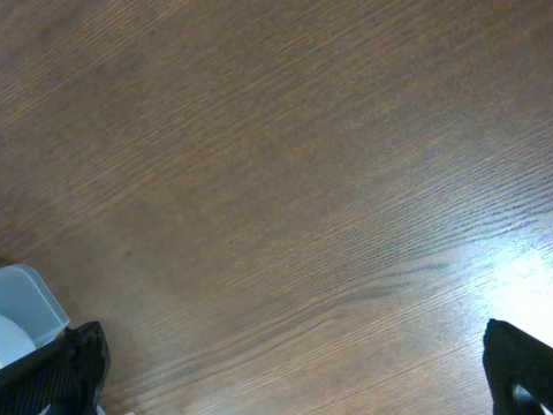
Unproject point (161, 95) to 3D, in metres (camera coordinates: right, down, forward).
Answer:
(-0.088, -0.087, 0.290)

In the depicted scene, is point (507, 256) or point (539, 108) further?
point (507, 256)

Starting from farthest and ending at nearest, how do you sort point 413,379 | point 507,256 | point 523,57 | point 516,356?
1. point 413,379
2. point 507,256
3. point 523,57
4. point 516,356

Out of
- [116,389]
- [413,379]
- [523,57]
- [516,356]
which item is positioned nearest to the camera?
[516,356]

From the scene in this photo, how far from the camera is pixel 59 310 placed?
0.337 metres

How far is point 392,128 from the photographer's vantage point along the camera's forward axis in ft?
0.918

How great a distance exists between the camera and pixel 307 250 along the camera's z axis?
12.02 inches

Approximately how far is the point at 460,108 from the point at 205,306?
258mm

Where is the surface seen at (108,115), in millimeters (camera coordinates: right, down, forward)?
(-132, -72, 297)

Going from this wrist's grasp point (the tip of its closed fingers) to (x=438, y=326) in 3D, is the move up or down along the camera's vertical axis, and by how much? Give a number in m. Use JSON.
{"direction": "down", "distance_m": 0.066}

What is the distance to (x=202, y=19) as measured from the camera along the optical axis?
276 mm

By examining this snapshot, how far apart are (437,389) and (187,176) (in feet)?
0.919

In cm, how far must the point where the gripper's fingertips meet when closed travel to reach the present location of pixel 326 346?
24.6

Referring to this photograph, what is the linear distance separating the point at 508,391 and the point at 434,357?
26.4 cm

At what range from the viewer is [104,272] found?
1.069 ft

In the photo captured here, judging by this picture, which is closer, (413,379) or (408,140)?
(408,140)

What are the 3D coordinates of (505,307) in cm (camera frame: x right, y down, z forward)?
(18.8, 8.2, 30.0)

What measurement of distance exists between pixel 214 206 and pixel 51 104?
153mm

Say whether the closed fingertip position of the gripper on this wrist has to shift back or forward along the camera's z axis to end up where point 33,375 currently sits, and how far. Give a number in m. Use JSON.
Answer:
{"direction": "back", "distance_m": 0.022}

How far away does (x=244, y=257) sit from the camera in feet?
1.022

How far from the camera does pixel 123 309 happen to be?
13.04 inches

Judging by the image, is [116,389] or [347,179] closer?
[347,179]

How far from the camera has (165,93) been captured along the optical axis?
0.951 feet

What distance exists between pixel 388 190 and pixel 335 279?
8.4 centimetres

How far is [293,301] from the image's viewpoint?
12.43 inches

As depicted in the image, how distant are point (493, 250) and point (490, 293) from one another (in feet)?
0.120

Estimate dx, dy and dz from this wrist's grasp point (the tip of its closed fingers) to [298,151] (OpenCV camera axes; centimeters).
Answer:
(1.5, -7.8, 19.5)
